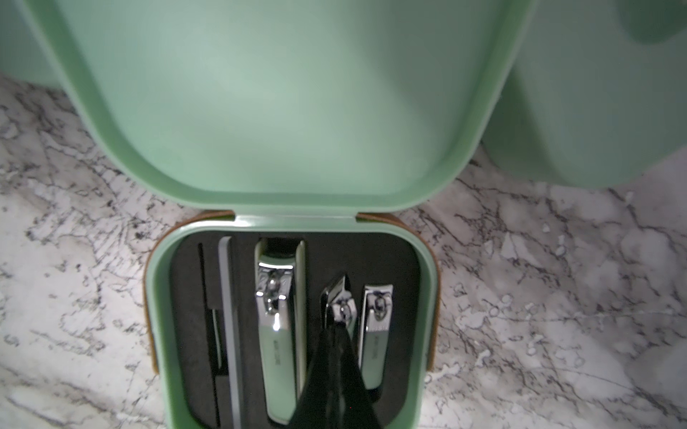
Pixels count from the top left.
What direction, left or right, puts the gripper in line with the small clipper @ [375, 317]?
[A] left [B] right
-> B
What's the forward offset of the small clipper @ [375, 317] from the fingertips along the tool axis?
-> 0.7 centimeters.
